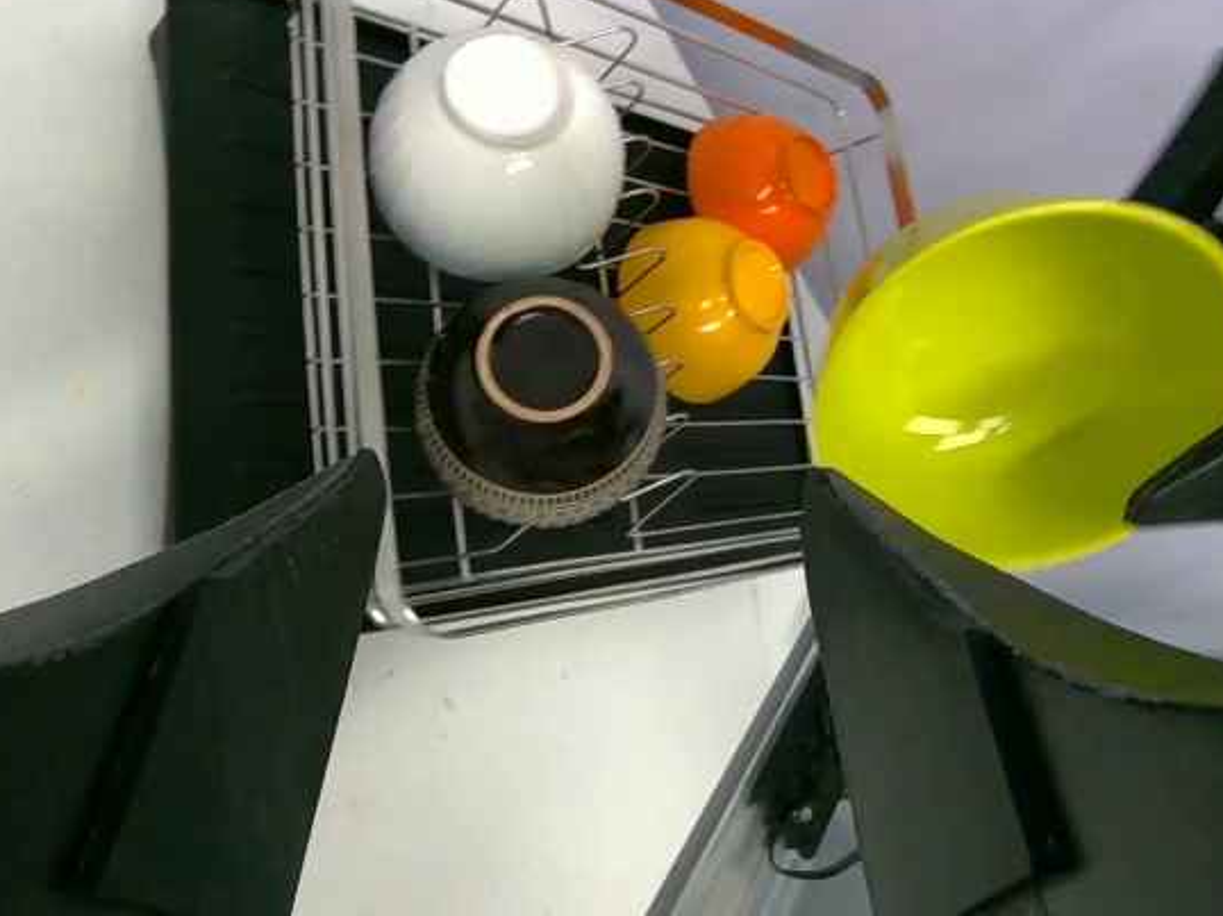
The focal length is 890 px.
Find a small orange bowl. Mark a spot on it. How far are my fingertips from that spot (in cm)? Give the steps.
Where the fingertips would meet: at (590, 482), depth: about 14.9 cm
Small orange bowl: at (762, 178), depth: about 54.9 cm
Ahead = object depth - fingertip depth = 54.9 - 14.9 = 40.0 cm
Right of the fingertips: about 9.0 cm
Down from the fingertips: about -14.0 cm
Straight-line distance = sqrt(ahead^2 + right^2 + down^2) = sqrt(40.0^2 + 9.0^2 + (-14.0)^2) = 43.3 cm
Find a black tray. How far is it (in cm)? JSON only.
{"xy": [217, 42], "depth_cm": 39.6}
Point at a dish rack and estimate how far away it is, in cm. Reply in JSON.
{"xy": [712, 519], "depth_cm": 52.8}
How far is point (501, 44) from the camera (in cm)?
36.9
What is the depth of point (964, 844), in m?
0.078
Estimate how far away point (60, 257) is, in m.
0.366
